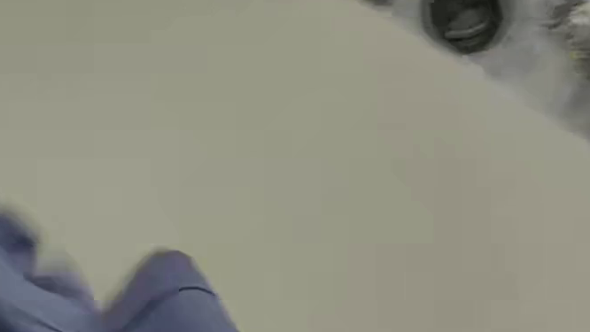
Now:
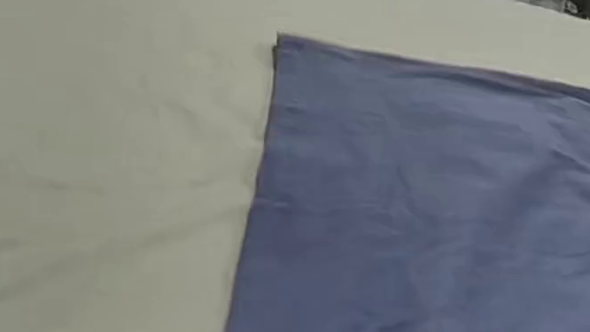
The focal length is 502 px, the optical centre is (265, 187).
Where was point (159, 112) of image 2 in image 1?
out of view
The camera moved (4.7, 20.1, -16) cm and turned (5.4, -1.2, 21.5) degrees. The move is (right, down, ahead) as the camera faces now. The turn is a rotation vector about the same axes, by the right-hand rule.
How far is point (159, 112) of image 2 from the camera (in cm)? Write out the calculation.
Match in image 1: out of view, so can't triangulate
Depth by eye ≈ 36.4 cm
